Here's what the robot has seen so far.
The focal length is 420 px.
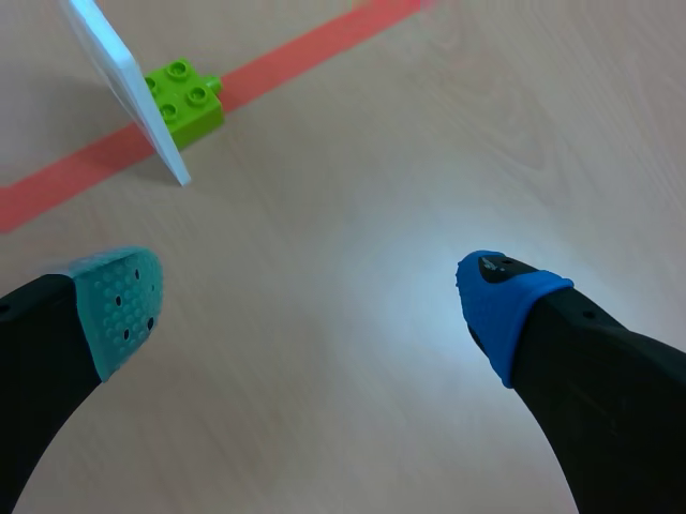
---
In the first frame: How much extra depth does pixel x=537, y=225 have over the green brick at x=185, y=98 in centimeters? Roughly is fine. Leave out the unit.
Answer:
4
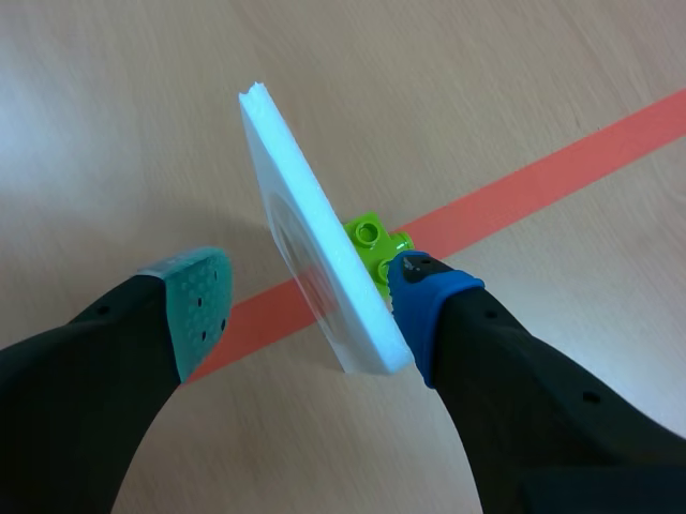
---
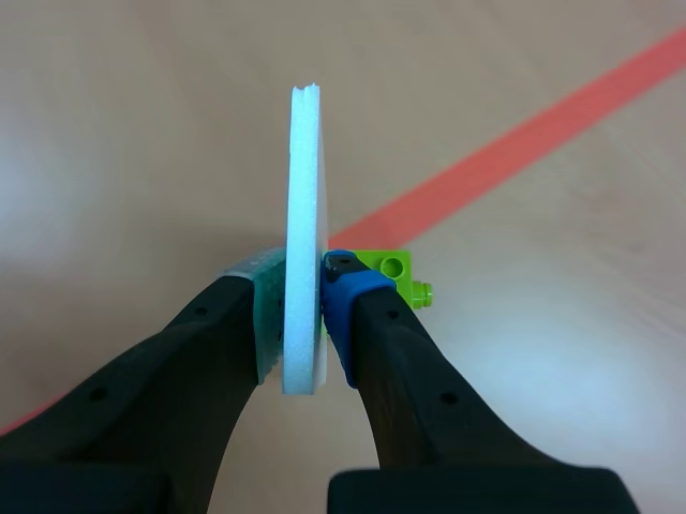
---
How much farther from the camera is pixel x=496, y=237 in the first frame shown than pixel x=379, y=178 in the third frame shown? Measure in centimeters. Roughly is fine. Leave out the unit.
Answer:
3
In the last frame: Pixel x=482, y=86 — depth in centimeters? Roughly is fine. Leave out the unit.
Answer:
22
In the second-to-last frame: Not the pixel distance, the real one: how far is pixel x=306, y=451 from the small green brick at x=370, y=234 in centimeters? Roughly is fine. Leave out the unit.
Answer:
9
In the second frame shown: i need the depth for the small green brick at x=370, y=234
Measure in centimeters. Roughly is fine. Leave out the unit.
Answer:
17
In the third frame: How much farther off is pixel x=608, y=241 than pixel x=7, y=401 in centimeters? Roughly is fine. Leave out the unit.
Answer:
4
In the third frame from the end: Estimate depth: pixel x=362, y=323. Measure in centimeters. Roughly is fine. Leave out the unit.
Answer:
22
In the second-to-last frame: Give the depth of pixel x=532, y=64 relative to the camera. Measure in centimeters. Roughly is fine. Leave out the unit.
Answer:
21
